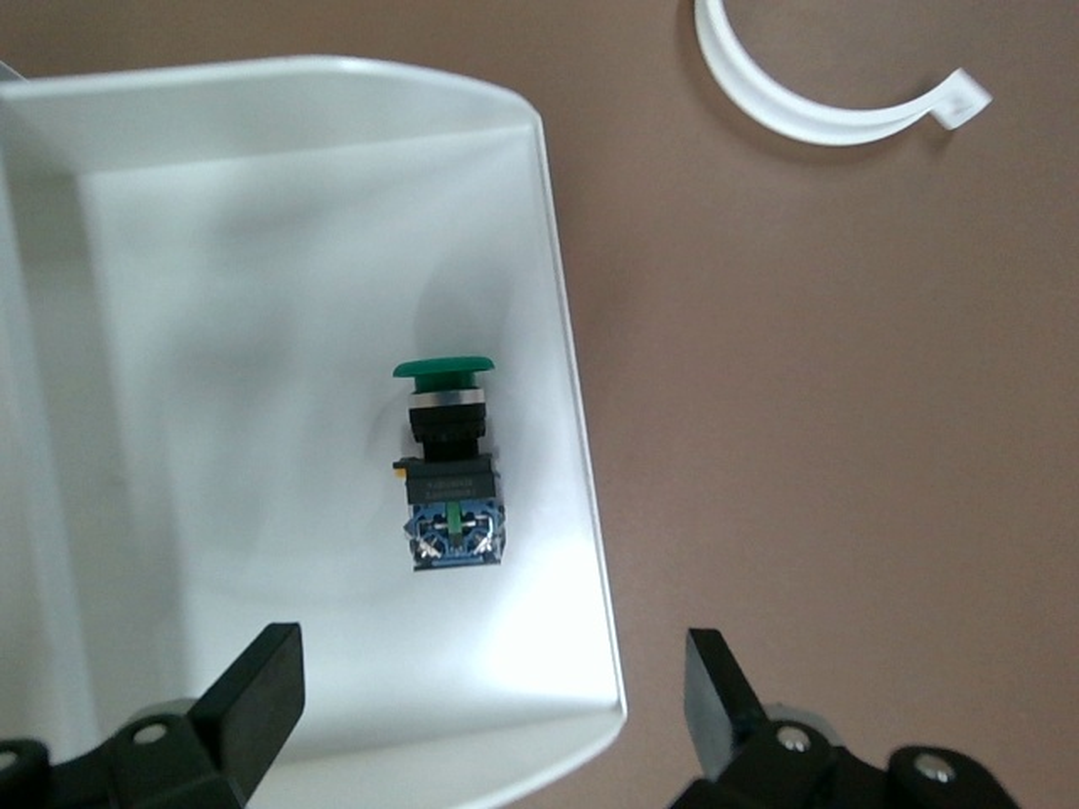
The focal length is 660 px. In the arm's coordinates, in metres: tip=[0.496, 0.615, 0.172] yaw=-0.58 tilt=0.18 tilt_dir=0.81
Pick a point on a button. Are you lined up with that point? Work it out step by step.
Button: at (447, 464)
Going straight down, the gripper lands at: (507, 565)
Gap right in the image ~ -0.021 m
Gap up in the image ~ 0.043 m
Image right, in the arm's axes = (cos(yaw), sin(yaw)) = (cos(-0.58), sin(-0.58)) = (0.836, -0.548)
Image up, in the arm's axes = (-sin(yaw), cos(yaw)) = (0.548, 0.836)
Move = gap right * image right + gap up * image up = -0.021 * (0.836, -0.548) + 0.043 * (0.548, 0.836) = (0.006, 0.047) m
Target = tip + move = (0.496, 0.615) + (0.006, 0.047) = (0.502, 0.662) m
Length of the move = sqrt(0.006**2 + 0.047**2) = 0.047 m
Lined up (within 0.02 m)? 0.047 >= 0.02, so no
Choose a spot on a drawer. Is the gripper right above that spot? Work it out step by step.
Drawer: at (169, 251)
Going straight down, the gripper lands at: (507, 565)
Gap right in the image ~ -0.140 m
Gap up in the image ~ 0.133 m
Image right, in the arm's axes = (cos(yaw), sin(yaw)) = (cos(-0.58), sin(-0.58)) = (0.836, -0.548)
Image up, in the arm's axes = (-sin(yaw), cos(yaw)) = (0.548, 0.836)
Move = gap right * image right + gap up * image up = -0.140 * (0.836, -0.548) + 0.133 * (0.548, 0.836) = (-0.044, 0.188) m
Target = tip + move = (0.496, 0.615) + (-0.044, 0.188) = (0.452, 0.803) m
Length of the move = sqrt((-0.044)**2 + 0.188**2) = 0.193 m
Lined up (within 0.02 m)? 0.193 >= 0.02, so no
